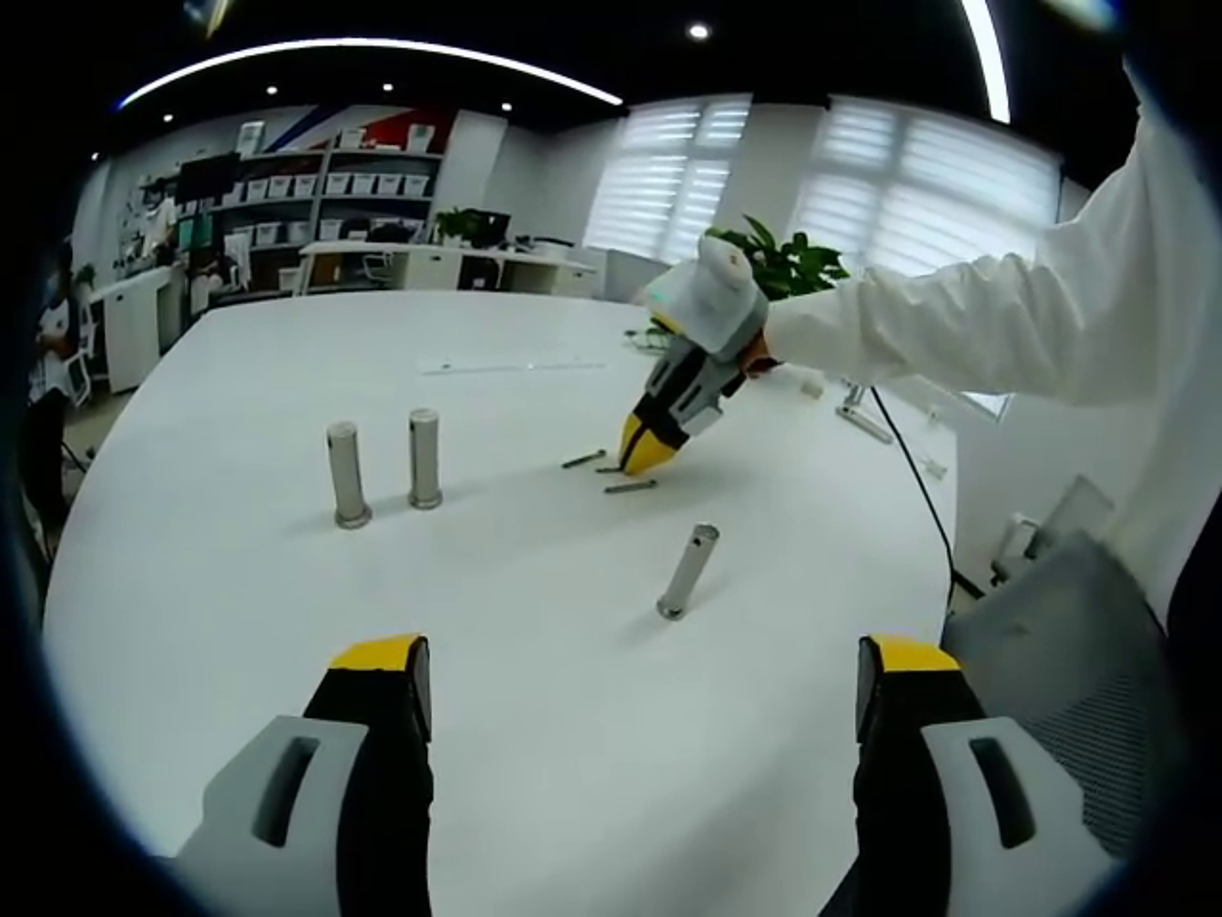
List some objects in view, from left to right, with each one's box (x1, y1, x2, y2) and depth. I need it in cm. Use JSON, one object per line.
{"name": "white desk", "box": [298, 241, 598, 298], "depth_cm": 219.6}
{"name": "silver metal cylinder", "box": [327, 422, 372, 529], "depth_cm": 20.6}
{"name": "white cabinet", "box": [403, 250, 462, 290], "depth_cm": 227.4}
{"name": "silver metal cylinder", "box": [409, 409, 443, 510], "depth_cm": 24.2}
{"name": "green potted plant", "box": [435, 208, 477, 245], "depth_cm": 260.6}
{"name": "computer monitor", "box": [468, 208, 510, 248], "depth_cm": 303.3}
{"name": "white cabinet", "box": [552, 266, 598, 298], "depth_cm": 302.2}
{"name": "white window blind", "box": [584, 96, 750, 264], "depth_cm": 296.9}
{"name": "silver metal cylinder", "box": [657, 523, 720, 621], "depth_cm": 22.4}
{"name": "green potted plant", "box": [706, 214, 848, 302], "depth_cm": 78.4}

